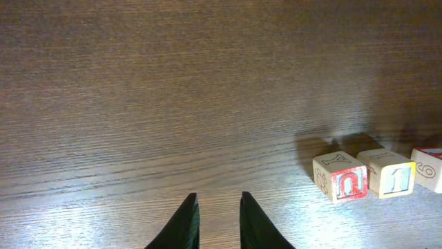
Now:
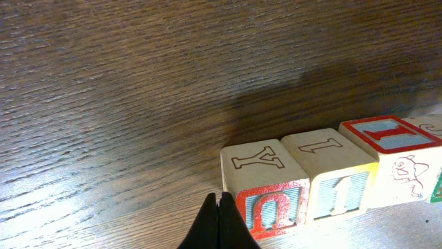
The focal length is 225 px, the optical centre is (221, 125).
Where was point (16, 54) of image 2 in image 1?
[211, 99]
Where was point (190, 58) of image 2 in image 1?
[278, 109]
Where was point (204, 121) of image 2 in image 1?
[278, 140]
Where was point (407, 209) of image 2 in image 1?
[406, 232]
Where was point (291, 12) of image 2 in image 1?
[326, 94]
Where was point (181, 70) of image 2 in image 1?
[273, 114]
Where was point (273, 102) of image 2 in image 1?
[314, 136]
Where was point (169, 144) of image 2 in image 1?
[259, 149]
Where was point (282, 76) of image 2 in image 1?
[320, 123]
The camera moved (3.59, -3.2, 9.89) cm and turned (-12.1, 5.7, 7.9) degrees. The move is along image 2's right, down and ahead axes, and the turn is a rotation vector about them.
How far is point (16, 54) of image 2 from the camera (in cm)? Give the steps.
Match in image 1: (211, 99)
Lens distortion: small
With the camera's turn undone = (211, 99) rotated by (12.1, -5.7, -7.9) degrees = (180, 52)
Parallax in x = 180 - 16 = 164 px
Pixels from centre = 180 - 221 = -41 px
Depth = (focal length * move right - pixels from centre * move ahead) / parallax = (225 * 3.59 - (-41) * 9.89) / 164 = (807.75 - (-405.49)) / 164 = 1213.24 / 164 = 7.4 cm
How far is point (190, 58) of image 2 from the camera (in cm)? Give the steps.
Match in image 1: (278, 109)
Lens distortion: small
With the camera's turn undone = (278, 109) rotated by (12.1, -5.7, -7.9) degrees = (250, 54)
Parallax in x = 250 - 190 = 60 px
Pixels from centre = 250 - 221 = 29 px
Depth = (focal length * move right - pixels from centre * move ahead) / parallax = (225 * 3.59 - 29 * 9.89) / 60 = (807.75 - 286.81) / 60 = 520.94 / 60 = 8.7 cm
